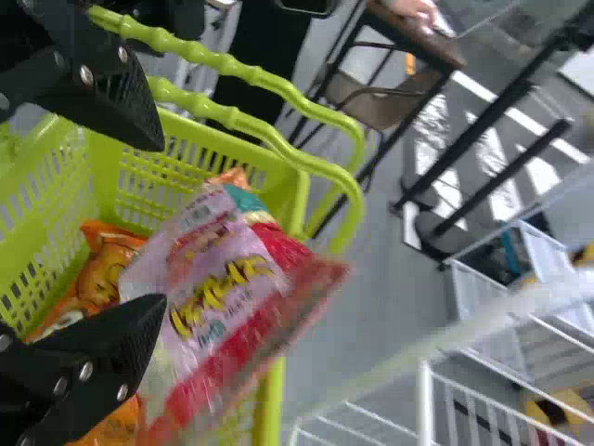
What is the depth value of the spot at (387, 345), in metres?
1.55 meters
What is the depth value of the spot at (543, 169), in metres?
3.90 meters
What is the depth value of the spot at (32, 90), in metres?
0.10 meters
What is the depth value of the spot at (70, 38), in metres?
0.11 meters
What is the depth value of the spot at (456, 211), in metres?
2.07 meters
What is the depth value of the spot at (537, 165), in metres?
3.93 meters
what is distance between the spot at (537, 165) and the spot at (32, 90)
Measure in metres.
4.69 meters
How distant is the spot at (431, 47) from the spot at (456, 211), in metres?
1.23 meters
